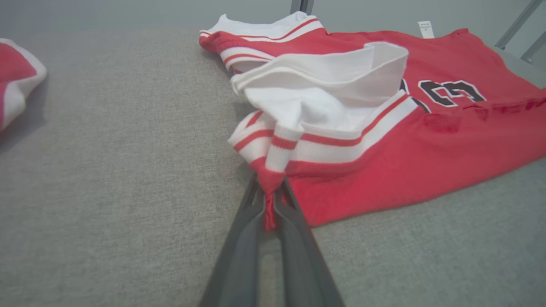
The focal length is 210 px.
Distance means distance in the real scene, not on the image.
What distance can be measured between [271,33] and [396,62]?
16.5cm

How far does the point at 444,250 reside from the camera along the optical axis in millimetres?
118

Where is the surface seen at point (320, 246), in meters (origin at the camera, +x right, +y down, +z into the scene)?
(0.025, 0.044, 0.111)

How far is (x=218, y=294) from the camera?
54 millimetres

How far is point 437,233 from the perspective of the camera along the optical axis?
123 mm

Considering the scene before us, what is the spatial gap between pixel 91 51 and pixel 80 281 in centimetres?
22.1

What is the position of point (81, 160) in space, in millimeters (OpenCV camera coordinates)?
(-114, -1, 121)

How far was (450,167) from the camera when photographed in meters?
0.142

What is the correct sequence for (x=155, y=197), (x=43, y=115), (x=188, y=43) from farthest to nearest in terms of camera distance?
(x=188, y=43), (x=43, y=115), (x=155, y=197)

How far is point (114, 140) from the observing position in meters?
0.132

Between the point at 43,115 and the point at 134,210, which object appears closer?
the point at 134,210

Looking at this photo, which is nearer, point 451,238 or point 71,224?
point 71,224

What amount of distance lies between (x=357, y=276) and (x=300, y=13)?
307 mm

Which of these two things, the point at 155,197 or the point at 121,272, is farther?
the point at 155,197

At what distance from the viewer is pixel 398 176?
0.131 meters

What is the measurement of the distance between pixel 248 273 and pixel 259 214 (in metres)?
0.021

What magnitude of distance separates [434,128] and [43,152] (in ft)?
0.886

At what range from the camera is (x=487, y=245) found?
0.405 feet

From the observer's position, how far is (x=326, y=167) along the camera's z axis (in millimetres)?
111

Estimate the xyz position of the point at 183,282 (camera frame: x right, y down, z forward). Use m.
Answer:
(-0.041, 0.055, 0.095)

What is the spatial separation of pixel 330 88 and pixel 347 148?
40mm

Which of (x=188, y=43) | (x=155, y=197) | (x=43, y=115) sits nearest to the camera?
(x=155, y=197)

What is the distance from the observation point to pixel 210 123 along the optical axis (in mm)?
149
